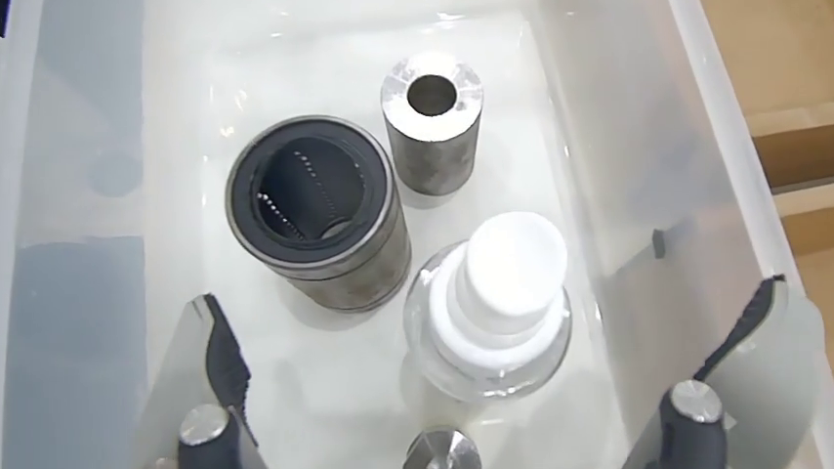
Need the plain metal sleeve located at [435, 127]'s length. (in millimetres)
58 millimeters.
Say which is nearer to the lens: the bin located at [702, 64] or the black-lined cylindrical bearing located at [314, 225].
The bin.
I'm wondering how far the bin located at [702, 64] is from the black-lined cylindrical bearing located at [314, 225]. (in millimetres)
152 millimeters.
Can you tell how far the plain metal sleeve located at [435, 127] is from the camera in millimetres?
169 millimeters.
